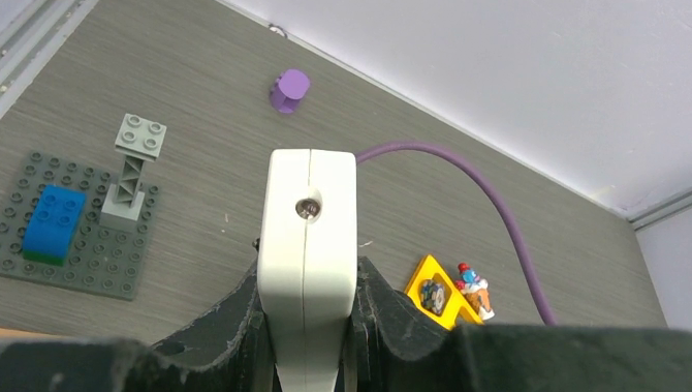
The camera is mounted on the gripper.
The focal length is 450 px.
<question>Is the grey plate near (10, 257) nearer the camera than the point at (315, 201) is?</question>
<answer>No.</answer>
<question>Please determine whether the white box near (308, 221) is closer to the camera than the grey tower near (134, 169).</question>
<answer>Yes.</answer>
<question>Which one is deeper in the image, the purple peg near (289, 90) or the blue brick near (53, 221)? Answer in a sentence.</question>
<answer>The purple peg is the farther one.</answer>
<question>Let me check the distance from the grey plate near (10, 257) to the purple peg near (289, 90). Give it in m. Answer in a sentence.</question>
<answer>That's roughly 0.387 m.</answer>
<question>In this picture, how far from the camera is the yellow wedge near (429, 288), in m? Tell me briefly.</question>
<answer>Estimated at 0.567 m.</answer>
